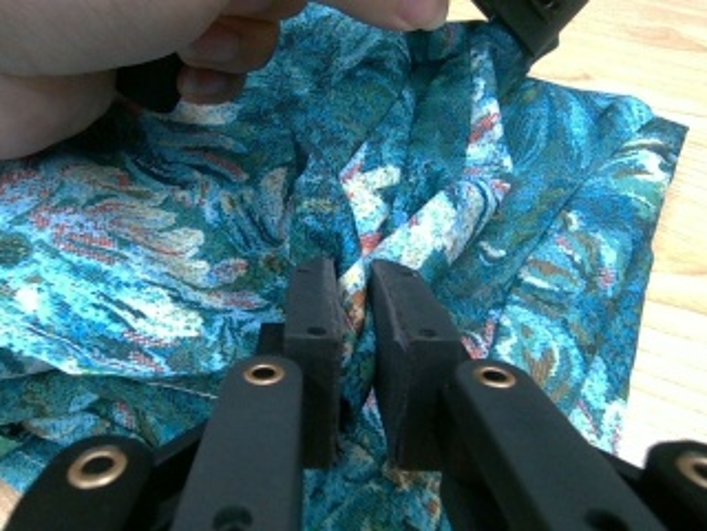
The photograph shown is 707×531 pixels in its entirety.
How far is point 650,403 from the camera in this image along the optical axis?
0.444ft

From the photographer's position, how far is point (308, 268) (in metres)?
0.10

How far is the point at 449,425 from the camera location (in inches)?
2.82

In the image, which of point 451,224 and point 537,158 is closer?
point 451,224

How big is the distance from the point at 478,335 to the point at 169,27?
0.09m

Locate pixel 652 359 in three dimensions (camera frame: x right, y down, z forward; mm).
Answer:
(84, 27, 144)

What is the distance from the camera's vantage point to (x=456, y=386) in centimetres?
6.9

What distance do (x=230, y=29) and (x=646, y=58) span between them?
23.0 cm

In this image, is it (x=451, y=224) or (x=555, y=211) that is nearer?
(x=451, y=224)

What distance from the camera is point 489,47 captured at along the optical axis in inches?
6.89

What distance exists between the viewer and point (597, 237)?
0.14 meters

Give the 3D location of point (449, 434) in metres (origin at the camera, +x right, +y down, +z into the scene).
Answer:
(0.014, 0.025, 0.072)

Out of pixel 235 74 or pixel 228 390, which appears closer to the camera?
pixel 228 390

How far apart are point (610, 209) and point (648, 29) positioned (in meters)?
0.19

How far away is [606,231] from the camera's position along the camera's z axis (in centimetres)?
14.7

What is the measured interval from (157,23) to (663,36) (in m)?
0.29

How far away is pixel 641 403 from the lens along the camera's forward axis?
5.31 inches
